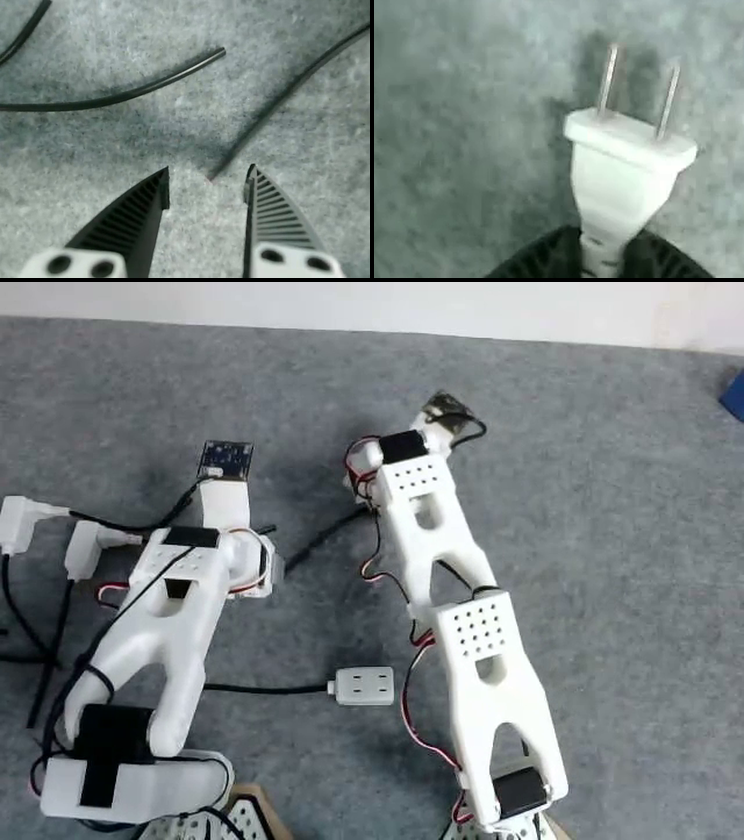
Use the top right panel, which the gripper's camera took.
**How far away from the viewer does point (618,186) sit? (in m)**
0.101 m

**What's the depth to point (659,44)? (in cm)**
10.5 cm

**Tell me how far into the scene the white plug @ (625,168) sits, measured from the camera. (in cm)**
9.9 cm

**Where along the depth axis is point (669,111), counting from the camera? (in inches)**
4.0 in

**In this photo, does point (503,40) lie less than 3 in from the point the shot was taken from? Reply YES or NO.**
NO

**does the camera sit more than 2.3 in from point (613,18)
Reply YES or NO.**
YES

